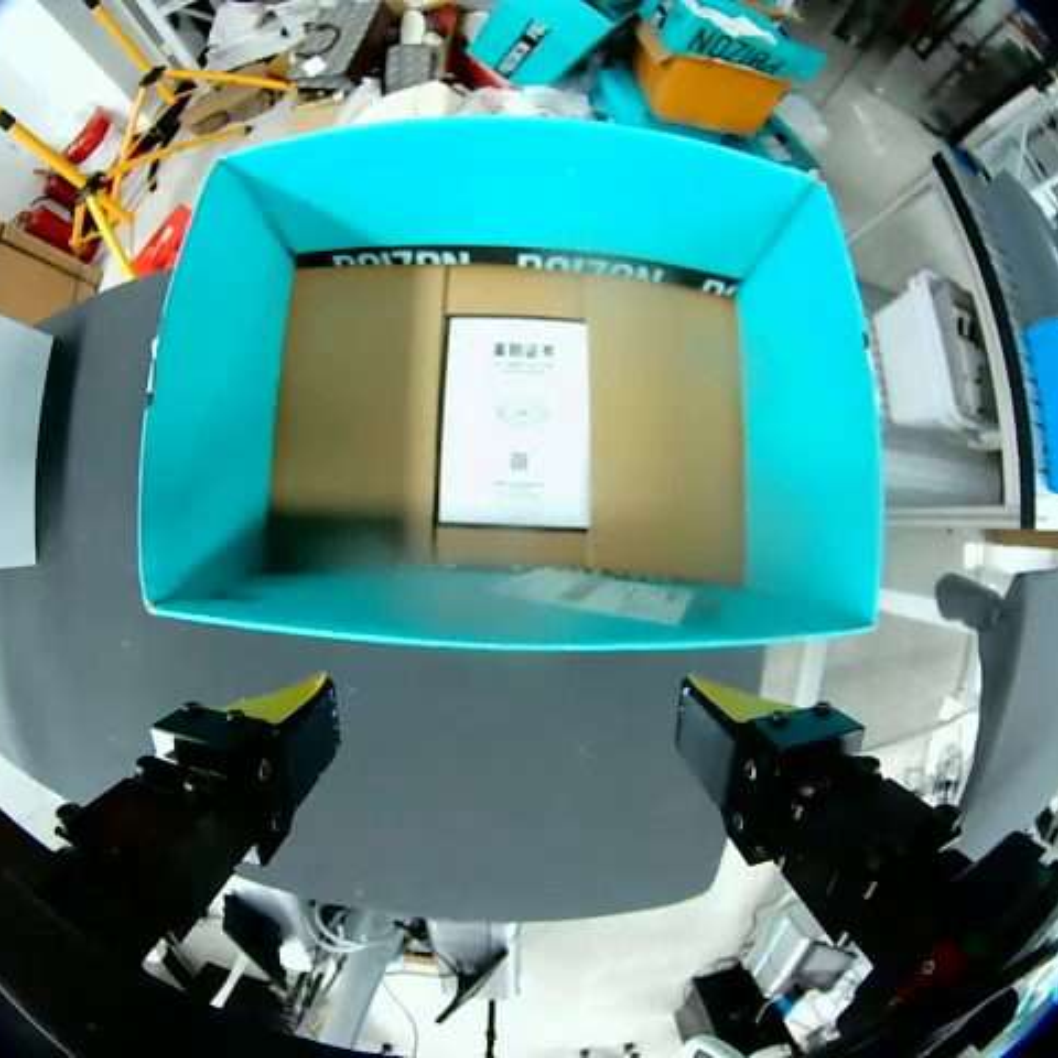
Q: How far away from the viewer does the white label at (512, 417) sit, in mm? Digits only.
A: 347
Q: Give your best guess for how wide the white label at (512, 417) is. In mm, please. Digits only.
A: 112
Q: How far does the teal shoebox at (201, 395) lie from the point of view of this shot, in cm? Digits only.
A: 23.4
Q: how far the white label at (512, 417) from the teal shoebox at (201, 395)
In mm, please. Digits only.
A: 222
